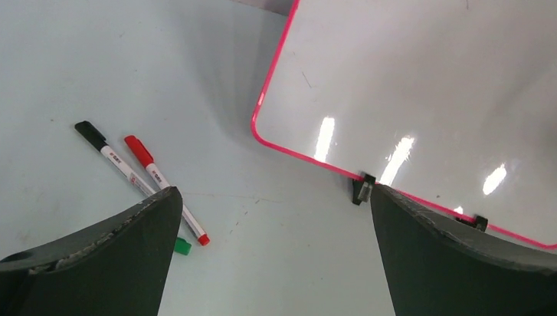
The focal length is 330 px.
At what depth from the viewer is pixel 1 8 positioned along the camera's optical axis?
410 mm

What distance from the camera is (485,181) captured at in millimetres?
394

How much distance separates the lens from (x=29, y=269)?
0.199 ft

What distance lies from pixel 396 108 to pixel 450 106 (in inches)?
2.54

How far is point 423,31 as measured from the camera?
0.368 m

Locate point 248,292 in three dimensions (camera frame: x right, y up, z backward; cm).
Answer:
(-2.7, -12.2, -29.9)

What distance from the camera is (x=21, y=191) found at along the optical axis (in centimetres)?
29.1

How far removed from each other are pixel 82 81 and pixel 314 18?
277 millimetres

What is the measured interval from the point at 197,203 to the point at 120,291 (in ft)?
0.801

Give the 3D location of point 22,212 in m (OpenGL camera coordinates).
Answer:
(-0.220, -0.047, -0.281)

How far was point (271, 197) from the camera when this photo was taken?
0.365 metres

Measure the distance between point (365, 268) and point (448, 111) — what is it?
203 millimetres

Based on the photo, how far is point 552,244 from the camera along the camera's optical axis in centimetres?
40.7

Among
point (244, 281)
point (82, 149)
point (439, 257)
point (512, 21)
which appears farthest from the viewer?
point (512, 21)

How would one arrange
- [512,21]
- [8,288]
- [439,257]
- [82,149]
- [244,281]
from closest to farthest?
1. [8,288]
2. [439,257]
3. [244,281]
4. [82,149]
5. [512,21]

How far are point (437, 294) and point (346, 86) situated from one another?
0.311 meters

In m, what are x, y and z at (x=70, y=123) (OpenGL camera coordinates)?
(-0.219, 0.037, -0.345)

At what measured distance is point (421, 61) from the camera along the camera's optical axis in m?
0.372

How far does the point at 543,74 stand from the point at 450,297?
0.418 m

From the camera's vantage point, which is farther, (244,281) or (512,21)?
(512,21)

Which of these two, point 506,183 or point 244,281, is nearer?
point 244,281

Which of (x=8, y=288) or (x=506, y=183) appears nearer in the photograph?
(x=8, y=288)

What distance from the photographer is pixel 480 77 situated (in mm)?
376
